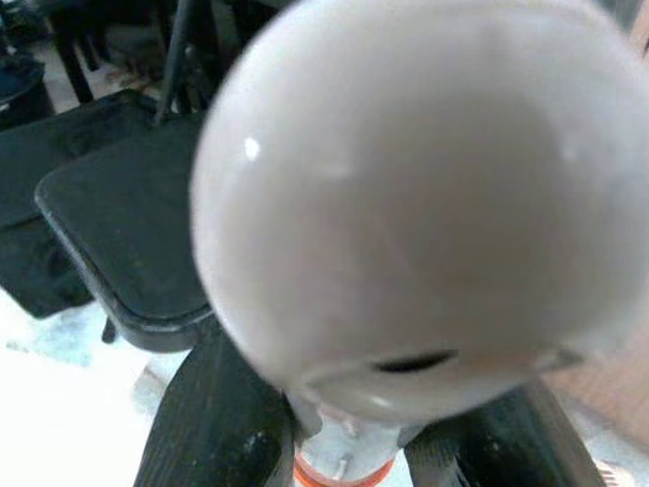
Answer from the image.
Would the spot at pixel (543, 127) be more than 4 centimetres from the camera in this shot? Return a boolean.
True
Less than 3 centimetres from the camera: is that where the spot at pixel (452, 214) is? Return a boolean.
False
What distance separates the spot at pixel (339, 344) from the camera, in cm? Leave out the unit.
6.6
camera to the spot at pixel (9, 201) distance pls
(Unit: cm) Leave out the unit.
88.5
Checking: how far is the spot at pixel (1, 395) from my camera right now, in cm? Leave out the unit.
87.4
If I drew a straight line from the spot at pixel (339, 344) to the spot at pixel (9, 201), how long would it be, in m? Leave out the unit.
1.004
